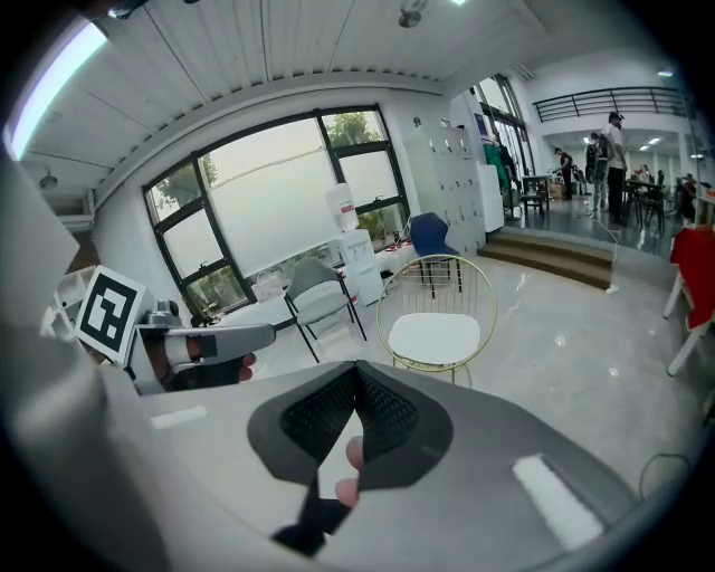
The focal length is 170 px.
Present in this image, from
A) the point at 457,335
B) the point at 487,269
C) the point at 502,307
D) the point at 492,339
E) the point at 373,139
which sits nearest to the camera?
the point at 457,335

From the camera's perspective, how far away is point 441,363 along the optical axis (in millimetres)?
549

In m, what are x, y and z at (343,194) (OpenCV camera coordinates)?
(-0.141, -0.841, 1.537)

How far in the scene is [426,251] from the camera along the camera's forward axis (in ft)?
5.835

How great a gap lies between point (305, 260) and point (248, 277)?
1.124 metres

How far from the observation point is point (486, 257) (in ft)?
6.832

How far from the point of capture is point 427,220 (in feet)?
5.732

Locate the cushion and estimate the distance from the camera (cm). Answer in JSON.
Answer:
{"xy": [434, 335], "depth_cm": 68.8}

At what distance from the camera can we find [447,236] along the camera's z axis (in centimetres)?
195.1

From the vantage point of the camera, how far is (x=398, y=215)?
8.311 ft

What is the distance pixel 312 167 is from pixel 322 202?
484mm

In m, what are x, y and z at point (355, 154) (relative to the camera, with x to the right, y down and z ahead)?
(-0.030, -1.706, 1.967)

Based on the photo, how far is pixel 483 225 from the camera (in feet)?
6.893

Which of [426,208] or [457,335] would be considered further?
[426,208]

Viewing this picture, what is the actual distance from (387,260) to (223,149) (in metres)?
2.559

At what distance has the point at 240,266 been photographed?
6.378 feet

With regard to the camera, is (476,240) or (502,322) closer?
(502,322)

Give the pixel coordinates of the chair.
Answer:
(483, 280)

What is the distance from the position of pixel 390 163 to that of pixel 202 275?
3.053 metres
